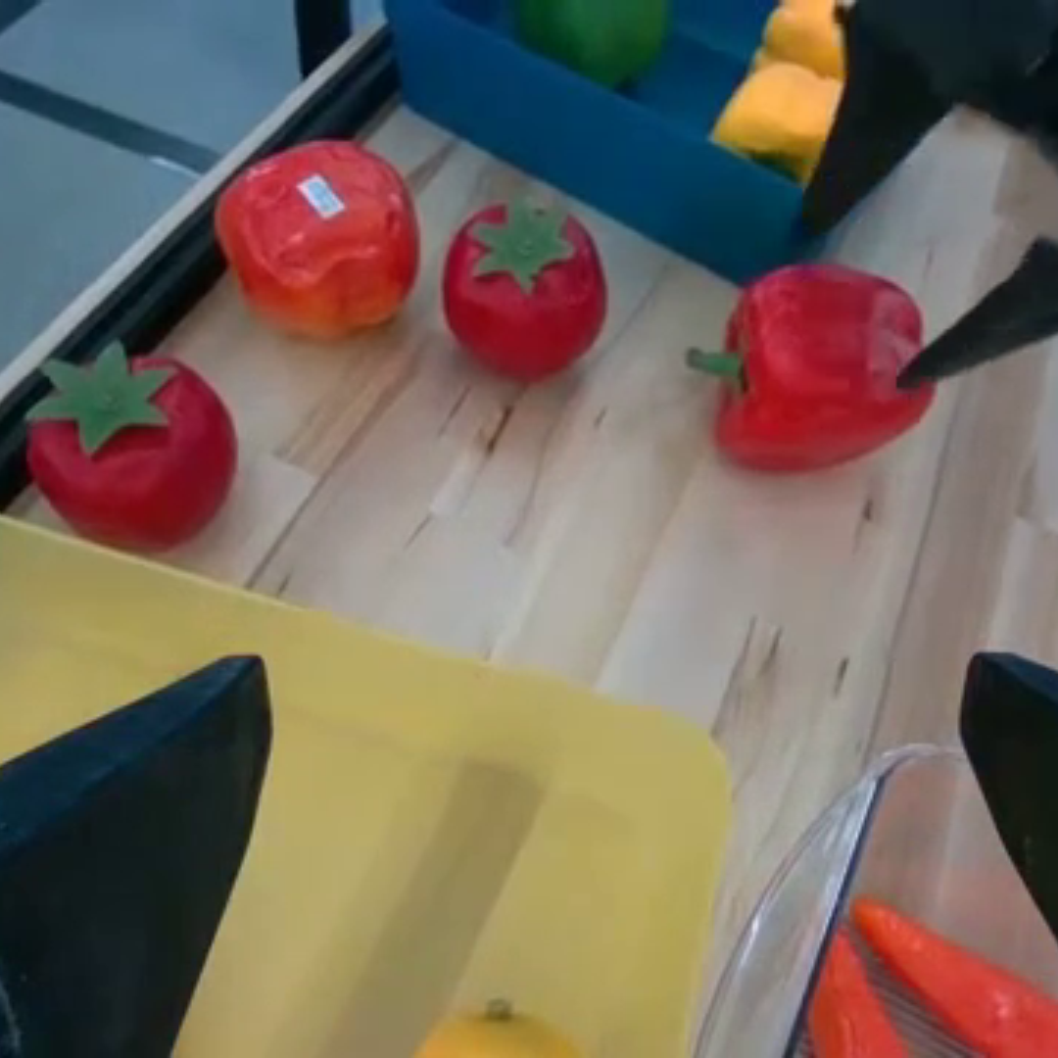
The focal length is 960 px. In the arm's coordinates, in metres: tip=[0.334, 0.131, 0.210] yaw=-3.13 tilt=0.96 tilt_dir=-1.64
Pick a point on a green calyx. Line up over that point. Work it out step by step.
Green calyx: pixel (104, 395)
Spot straight below the gripper: (491, 1006)
Error right in the picture ≈ -0.135 m
Error up in the picture ≈ 0.168 m
Picture right, in the arm's axes = (cos(yaw), sin(yaw)) = (cos(-3.13), sin(-3.13)) = (-1.000, -0.012)
Picture up, in the arm's axes = (-sin(yaw), cos(yaw)) = (0.012, -1.000)
Move = error right × picture right + error up × picture up = -0.135 × (-1.000, -0.012) + 0.168 × (0.012, -1.000) = (0.137, -0.166) m
Target = tip + move = (0.334, 0.131) + (0.137, -0.166) = (0.471, -0.035) m
Distance to move = √(0.137² + (-0.166)²) = 0.215 m
Lined up to begin with (within 0.02 m)? 0.215 ≥ 0.02, so no
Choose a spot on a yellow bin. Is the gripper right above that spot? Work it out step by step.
Yellow bin: pixel (483, 862)
Spot straight below the gripper: (491, 1006)
Error right in the picture ≈ -0.004 m
Error up in the picture ≈ 0.042 m
Picture right, in the arm's axes = (cos(yaw), sin(yaw)) = (cos(-3.13), sin(-3.13)) = (-1.000, -0.012)
Picture up, in the arm's axes = (-sin(yaw), cos(yaw)) = (0.012, -1.000)
Move = error right × picture right + error up × picture up = -0.004 × (-1.000, -0.012) + 0.042 × (0.012, -1.000) = (0.005, -0.042) m
Target = tip + move = (0.334, 0.131) + (0.005, -0.042) = (0.339, 0.089) m
Distance to move = √(0.005² + (-0.042)²) = 0.042 m
Lined up (within 0.02 m)? 0.042 ≥ 0.02, so no
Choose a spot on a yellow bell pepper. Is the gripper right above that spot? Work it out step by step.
Yellow bell pepper: pixel (777, 116)
Spot straight below the gripper: (491, 1006)
Error right in the picture ≈ 0.113 m
Error up in the picture ≈ 0.343 m
Picture right, in the arm's axes = (cos(yaw), sin(yaw)) = (cos(-3.13), sin(-3.13)) = (-1.000, -0.012)
Picture up, in the arm's axes = (-sin(yaw), cos(yaw)) = (0.012, -1.000)
Move = error right × picture right + error up × picture up = 0.113 × (-1.000, -0.012) + 0.343 × (0.012, -1.000) = (-0.109, -0.344) m
Target = tip + move = (0.334, 0.131) + (-0.109, -0.344) = (0.225, -0.213) m
Distance to move = √((-0.109)² + (-0.344)²) = 0.361 m
Lined up (within 0.02 m)? 0.361 ≥ 0.02, so no
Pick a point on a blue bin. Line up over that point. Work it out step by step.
Blue bin: pixel (615, 145)
Spot straight below the gripper: (491, 1006)
Error right in the picture ≈ 0.045 m
Error up in the picture ≈ 0.343 m
Picture right, in the arm's axes = (cos(yaw), sin(yaw)) = (cos(-3.13), sin(-3.13)) = (-1.000, -0.012)
Picture up, in the arm's axes = (-sin(yaw), cos(yaw)) = (0.012, -1.000)
Move = error right × picture right + error up × picture up = 0.045 × (-1.000, -0.012) + 0.343 × (0.012, -1.000) = (-0.041, -0.344) m
Target = tip + move = (0.334, 0.131) + (-0.041, -0.344) = (0.293, -0.213) m
Distance to move = √((-0.041)² + (-0.344)²) = 0.346 m
Lined up to begin with (within 0.02 m)? 0.346 ≥ 0.02, so no
